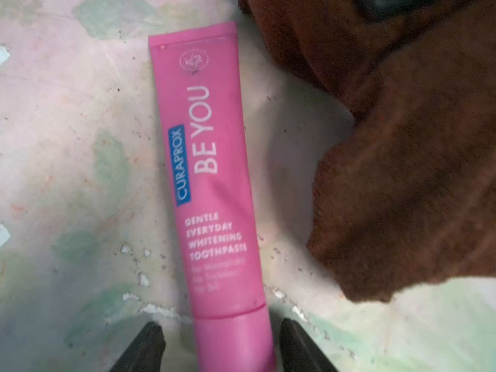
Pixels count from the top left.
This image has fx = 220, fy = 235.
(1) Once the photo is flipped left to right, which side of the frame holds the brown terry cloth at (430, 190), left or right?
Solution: left
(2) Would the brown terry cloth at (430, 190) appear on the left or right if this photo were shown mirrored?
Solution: left
